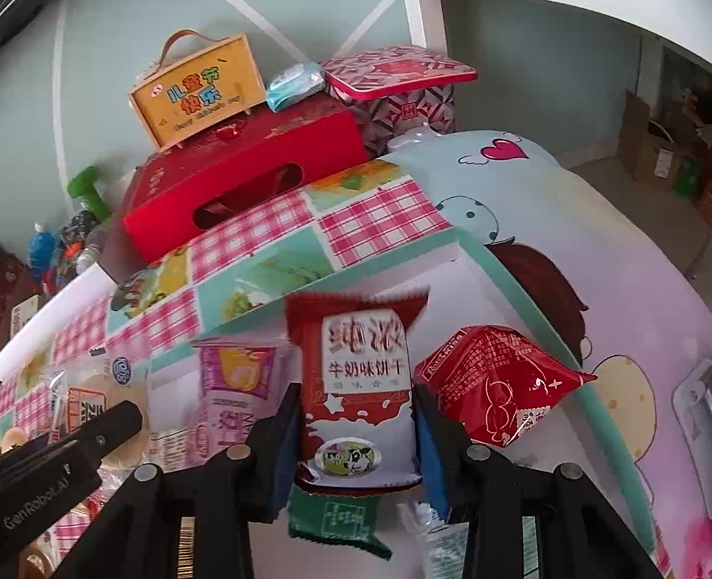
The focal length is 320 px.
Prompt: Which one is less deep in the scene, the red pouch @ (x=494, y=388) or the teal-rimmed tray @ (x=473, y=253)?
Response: red pouch

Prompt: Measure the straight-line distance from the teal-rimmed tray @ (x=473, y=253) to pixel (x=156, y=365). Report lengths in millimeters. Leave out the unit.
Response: 235

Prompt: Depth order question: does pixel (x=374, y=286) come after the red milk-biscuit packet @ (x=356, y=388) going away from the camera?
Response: yes

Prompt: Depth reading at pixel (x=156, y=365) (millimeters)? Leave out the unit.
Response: 197

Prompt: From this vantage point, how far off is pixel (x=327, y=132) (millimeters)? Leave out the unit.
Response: 367

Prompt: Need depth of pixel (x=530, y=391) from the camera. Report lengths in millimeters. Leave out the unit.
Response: 109

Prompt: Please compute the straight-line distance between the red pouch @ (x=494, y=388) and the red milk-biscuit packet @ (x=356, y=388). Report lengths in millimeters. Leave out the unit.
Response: 55

